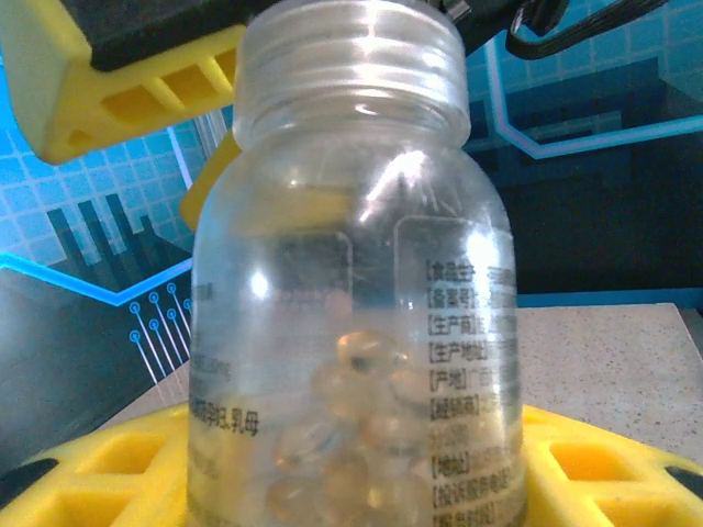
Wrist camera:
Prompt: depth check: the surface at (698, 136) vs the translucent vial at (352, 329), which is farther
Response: The surface at (698, 136) is further away.

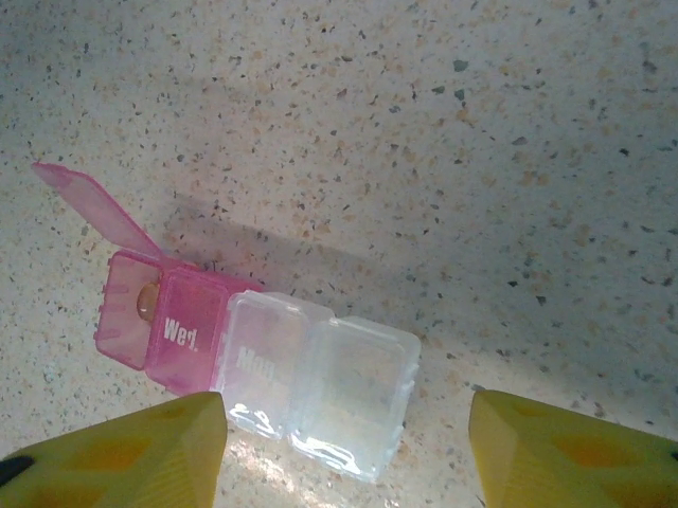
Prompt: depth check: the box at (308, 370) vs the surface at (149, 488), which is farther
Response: The box at (308, 370) is further away.

